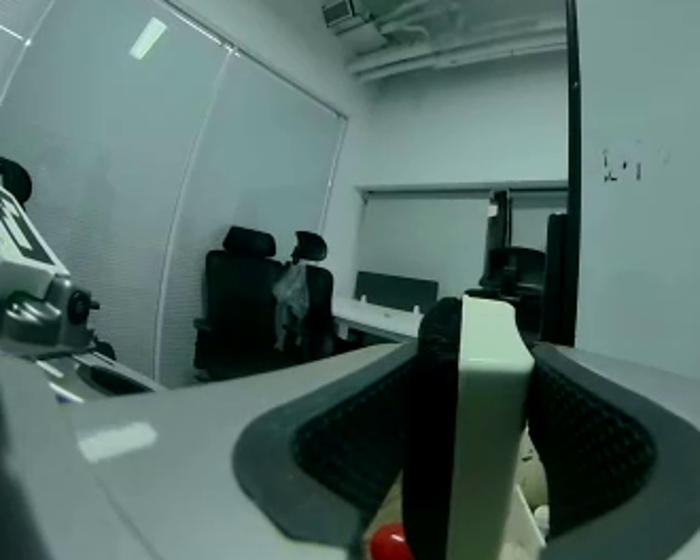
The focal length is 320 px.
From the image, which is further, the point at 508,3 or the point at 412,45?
the point at 412,45

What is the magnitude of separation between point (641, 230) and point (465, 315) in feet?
0.369

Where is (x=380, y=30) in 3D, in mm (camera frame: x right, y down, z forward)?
(109, -2139, 2318)

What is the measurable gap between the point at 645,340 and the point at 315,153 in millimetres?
2808

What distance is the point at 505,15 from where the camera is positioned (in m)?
1.678

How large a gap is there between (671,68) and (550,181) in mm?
2148

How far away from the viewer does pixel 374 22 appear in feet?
7.481

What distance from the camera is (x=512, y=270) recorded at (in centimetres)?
120.8

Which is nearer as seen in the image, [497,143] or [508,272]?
[508,272]

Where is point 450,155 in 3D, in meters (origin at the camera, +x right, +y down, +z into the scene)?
(0.758, -0.976, 2.330)

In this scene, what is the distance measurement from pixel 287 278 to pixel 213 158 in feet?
3.067

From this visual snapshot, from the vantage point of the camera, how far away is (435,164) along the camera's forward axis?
242.3 centimetres

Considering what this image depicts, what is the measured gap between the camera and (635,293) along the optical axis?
125 mm

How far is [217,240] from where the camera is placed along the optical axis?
228.2cm

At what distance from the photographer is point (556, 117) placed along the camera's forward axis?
67.87 inches

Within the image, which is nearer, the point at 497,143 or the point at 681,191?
the point at 681,191

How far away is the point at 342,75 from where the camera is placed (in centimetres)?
263.9

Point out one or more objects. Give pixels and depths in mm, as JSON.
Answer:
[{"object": "eraser", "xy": [486, 438], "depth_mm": 89}]
